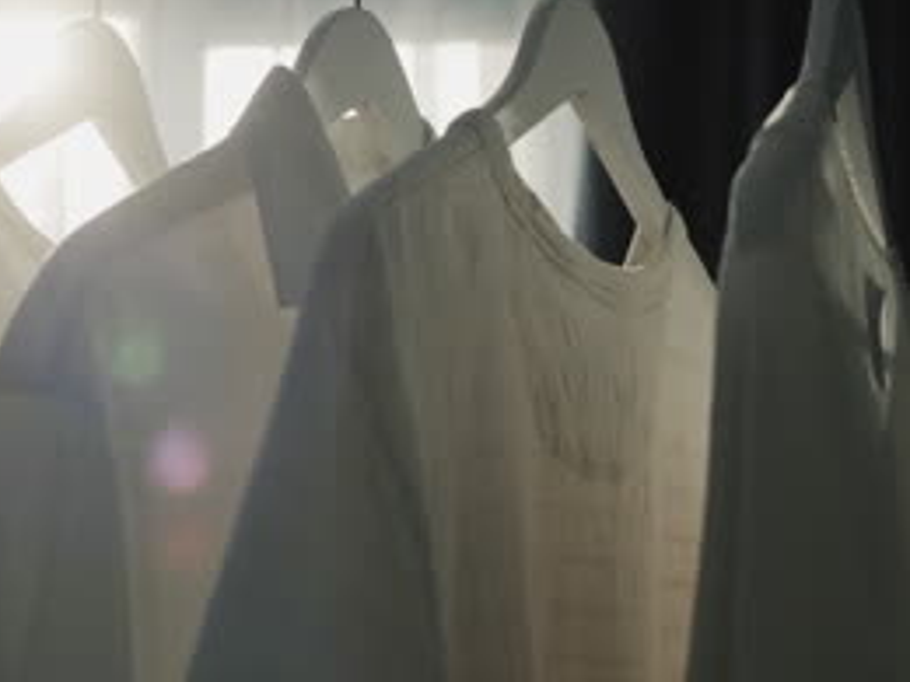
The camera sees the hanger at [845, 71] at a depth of 1.6 metres.
